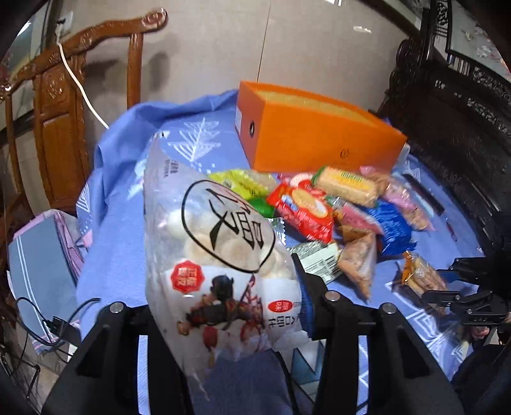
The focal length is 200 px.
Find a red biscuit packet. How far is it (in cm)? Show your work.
Location: (304, 211)
Endpoints: (276, 188), (332, 232)
Size in pixels = √((332 − 276)² + (232 − 188)²) = 71 px
Physical size ≈ 7.7 cm
Distance from the camera = focal length × physical size ÷ size in pixels = 200 × 7.7 ÷ 71 = 21.7 cm
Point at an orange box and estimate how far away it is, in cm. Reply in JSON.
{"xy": [290, 130], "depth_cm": 26.1}
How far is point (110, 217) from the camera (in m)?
0.248
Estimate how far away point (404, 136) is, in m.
0.307
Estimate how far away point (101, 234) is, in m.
0.228
